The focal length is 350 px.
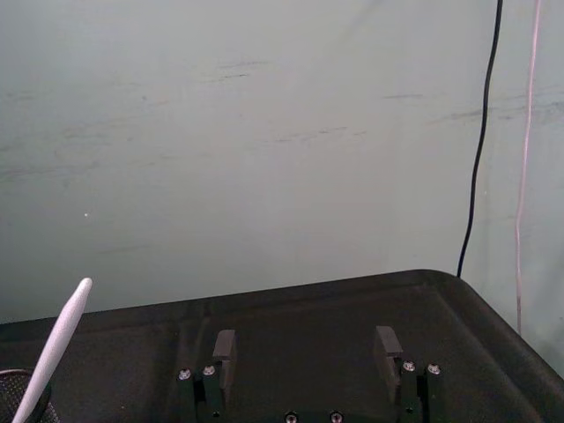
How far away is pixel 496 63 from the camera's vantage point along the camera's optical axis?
663 mm

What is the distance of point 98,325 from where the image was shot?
424 mm

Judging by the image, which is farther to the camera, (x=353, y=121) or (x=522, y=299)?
(x=522, y=299)

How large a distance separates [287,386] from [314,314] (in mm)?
99

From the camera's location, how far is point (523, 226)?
803mm

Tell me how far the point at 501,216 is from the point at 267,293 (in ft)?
2.084

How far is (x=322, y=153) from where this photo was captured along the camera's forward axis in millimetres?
709

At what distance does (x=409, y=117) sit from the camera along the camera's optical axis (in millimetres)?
691

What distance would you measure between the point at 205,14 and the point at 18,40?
328 mm

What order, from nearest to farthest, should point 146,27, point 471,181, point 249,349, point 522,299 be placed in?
point 249,349 → point 146,27 → point 471,181 → point 522,299

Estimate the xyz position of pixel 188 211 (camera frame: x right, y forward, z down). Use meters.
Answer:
(-0.198, 0.735, -0.001)

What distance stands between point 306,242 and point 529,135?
1.710ft

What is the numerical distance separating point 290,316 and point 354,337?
7.6 centimetres

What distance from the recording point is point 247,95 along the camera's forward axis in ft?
2.159

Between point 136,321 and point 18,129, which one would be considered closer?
point 136,321

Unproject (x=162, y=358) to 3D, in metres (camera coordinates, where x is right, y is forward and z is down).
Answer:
(-0.127, 0.369, 0.156)

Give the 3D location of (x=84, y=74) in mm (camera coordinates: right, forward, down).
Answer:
(-359, 626, -251)

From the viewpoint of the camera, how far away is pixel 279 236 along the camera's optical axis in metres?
0.772

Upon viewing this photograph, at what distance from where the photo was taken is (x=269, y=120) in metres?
0.677

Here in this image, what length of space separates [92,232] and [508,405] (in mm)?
754

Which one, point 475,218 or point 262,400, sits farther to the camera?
point 475,218

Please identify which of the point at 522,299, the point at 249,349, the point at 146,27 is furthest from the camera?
the point at 522,299

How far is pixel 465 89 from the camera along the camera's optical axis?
67.7cm
